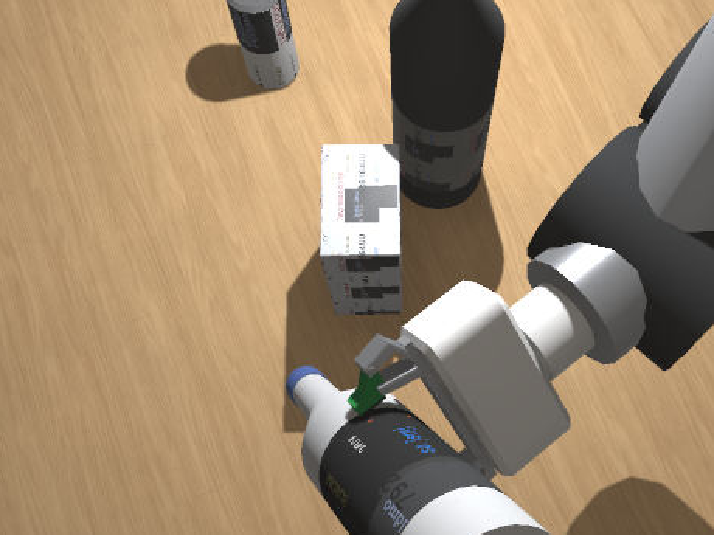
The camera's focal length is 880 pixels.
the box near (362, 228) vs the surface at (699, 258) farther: The box near (362, 228)
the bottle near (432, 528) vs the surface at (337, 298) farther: The surface at (337, 298)
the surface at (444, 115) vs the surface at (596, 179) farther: The surface at (444, 115)
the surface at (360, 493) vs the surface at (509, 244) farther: The surface at (509, 244)
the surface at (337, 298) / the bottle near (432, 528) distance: 41 centimetres
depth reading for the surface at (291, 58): 90 centimetres
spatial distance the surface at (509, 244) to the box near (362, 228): 21 centimetres
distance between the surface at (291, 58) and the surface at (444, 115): 25 centimetres
